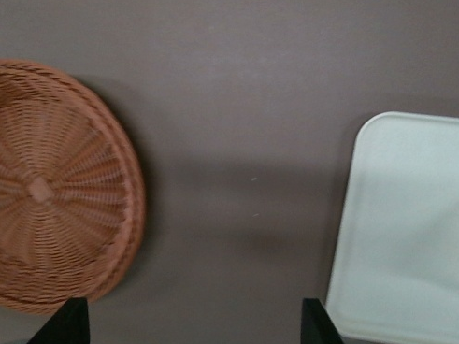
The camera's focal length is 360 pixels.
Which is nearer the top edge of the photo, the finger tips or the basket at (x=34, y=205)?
the basket at (x=34, y=205)
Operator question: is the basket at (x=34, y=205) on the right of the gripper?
no
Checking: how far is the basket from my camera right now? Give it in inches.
~17.7 in
